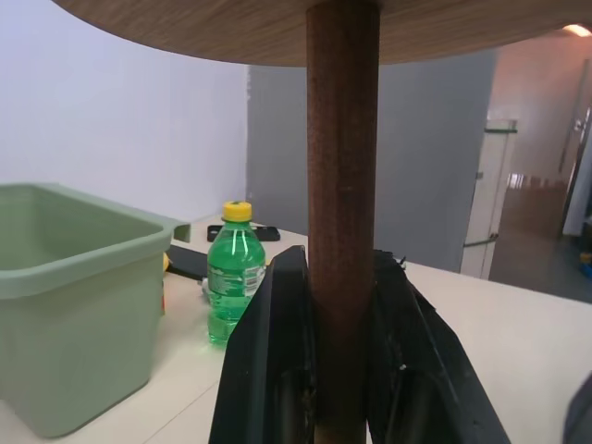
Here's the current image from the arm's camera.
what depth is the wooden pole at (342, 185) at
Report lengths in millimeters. About 66 mm.
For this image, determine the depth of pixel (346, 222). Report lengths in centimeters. About 6.6 cm.
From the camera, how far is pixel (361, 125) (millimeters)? About 66 mm.
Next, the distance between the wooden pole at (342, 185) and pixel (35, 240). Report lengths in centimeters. About 50.2 cm.
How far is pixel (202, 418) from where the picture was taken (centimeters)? About 30.5 cm.
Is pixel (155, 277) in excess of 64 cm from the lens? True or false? False.
